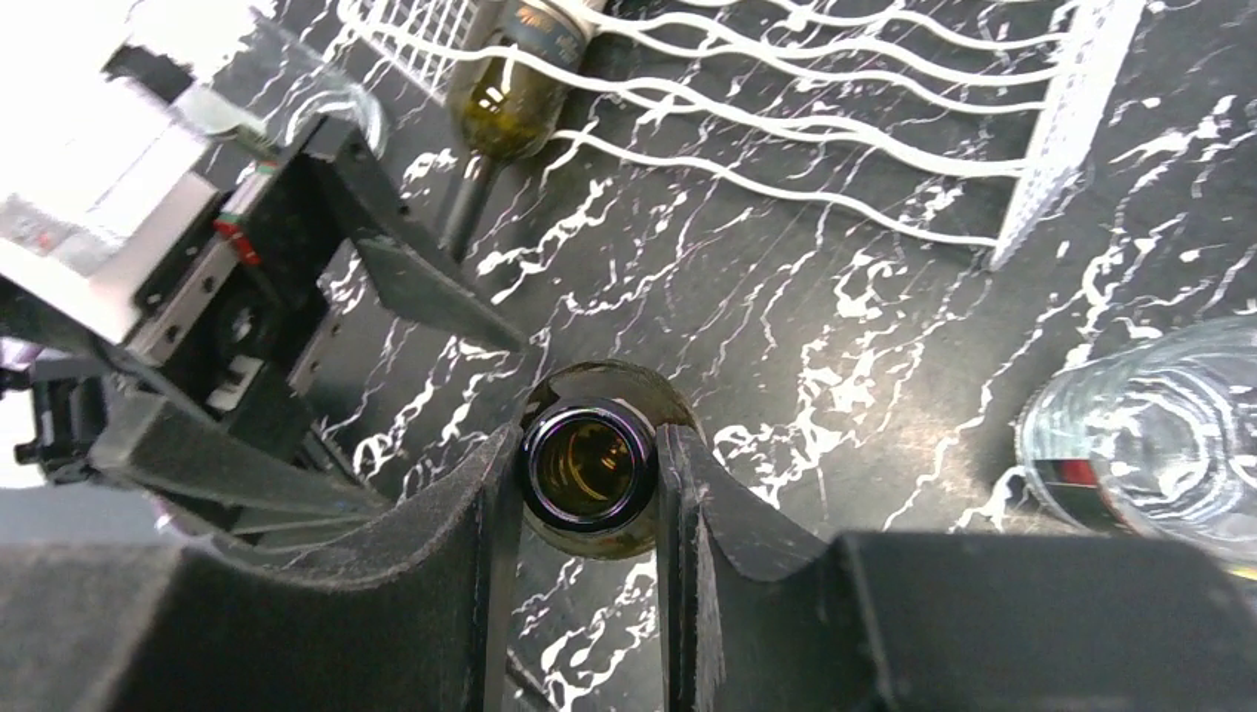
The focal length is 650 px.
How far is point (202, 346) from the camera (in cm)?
21.9
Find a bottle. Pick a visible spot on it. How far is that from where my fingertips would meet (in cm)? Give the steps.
Where the fingertips would meet: at (595, 439), depth ~ 14.9 cm
Bottle: at (599, 407), depth ~ 13.3 cm
Ahead = object depth - fingertip depth = 13.3 - 14.9 = -1.6 cm
Right of the fingertips ~ 0.2 cm
Down from the fingertips ~ -0.8 cm
Straight-line distance = sqrt(ahead**2 + right**2 + down**2) = sqrt((-1.6)**2 + 0.2**2 + (-0.8)**2) = 1.8 cm
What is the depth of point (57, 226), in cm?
16.0
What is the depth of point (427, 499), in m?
0.10
